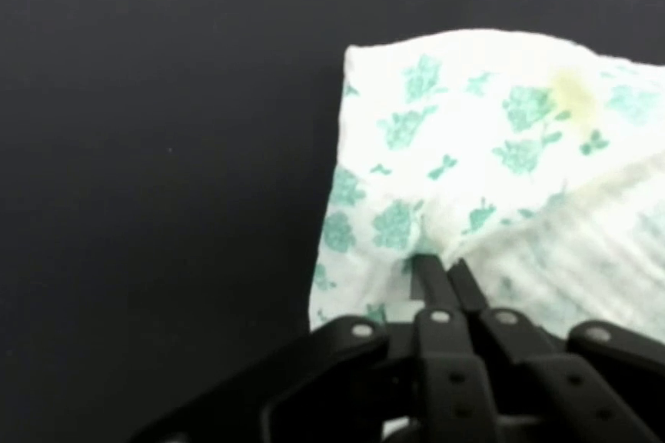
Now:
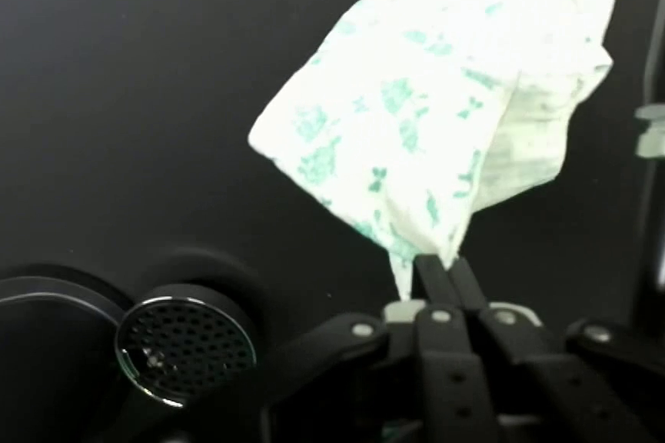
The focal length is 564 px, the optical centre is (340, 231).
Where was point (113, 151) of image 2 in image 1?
[74, 329]
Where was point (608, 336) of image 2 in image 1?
on the gripper
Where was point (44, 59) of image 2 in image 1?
[18, 170]
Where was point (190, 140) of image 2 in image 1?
[204, 349]
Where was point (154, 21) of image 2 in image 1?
[222, 176]
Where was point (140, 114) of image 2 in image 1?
[141, 292]
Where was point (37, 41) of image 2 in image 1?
[18, 140]
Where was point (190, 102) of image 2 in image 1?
[227, 300]
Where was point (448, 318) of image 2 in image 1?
on the gripper
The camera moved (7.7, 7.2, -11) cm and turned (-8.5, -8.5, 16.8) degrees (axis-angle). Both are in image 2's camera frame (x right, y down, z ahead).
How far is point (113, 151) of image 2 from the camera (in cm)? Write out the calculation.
Same point in image 1: (74, 329)
Lens distortion: small
Corrected for the turn = (74, 329) rotated by (8.5, 8.5, -16.8) degrees = (198, 298)
Shift in y = 298 − 151 = 147 px
Pixels from centre = 298 − 231 = 67 px
Depth = (focal length × move down − pixels from centre × move ahead) ÷ shift = (564 × 7.2 − 67 × (-11)) ÷ 147 = (4060.8 − (-737)) ÷ 147 = 4797.8 ÷ 147 = 32.6 cm
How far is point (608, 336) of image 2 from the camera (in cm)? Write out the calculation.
Same point in image 1: it moves with the camera, so can't triangulate
Depth ≈ 11.9 cm
